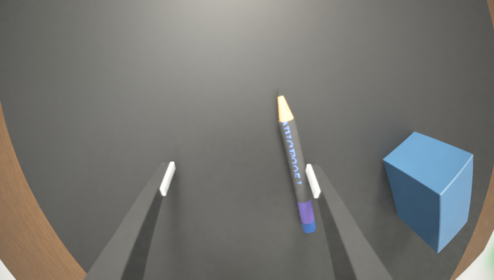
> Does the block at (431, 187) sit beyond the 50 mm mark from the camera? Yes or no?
Yes.
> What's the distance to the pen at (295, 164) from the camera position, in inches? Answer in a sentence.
The depth of the pen at (295, 164) is 4.3 in.
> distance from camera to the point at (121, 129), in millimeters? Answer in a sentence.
The depth of the point at (121, 129) is 106 mm.
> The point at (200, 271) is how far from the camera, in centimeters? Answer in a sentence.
The point at (200, 271) lies at roughly 13.8 cm from the camera.
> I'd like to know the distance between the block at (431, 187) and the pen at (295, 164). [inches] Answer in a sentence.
The 3D distance between the block at (431, 187) and the pen at (295, 164) comes to 3.0 in.
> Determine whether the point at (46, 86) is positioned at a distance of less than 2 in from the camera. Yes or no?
No.
